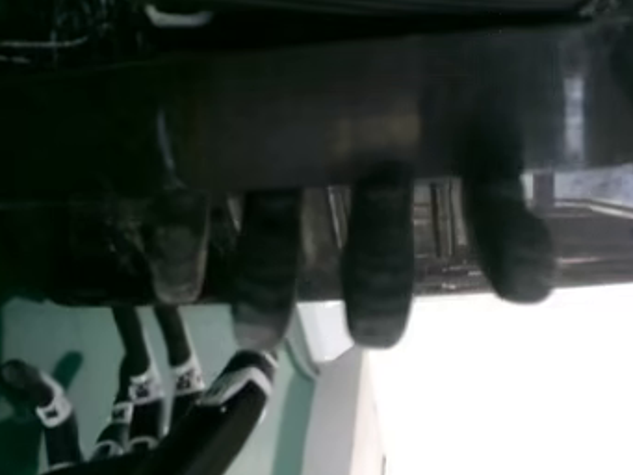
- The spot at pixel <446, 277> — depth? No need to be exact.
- Roughly 0.25 m from the viewpoint.
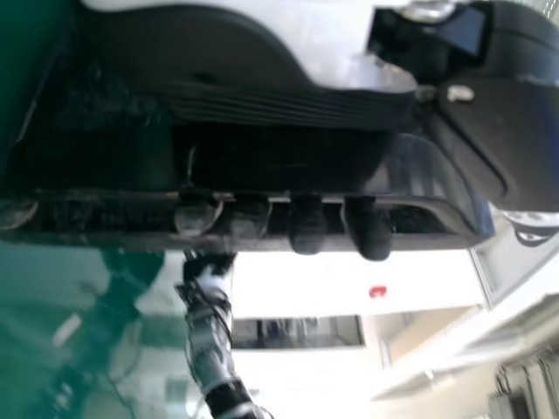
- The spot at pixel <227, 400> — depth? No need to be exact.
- Roughly 0.34 m from the viewpoint.
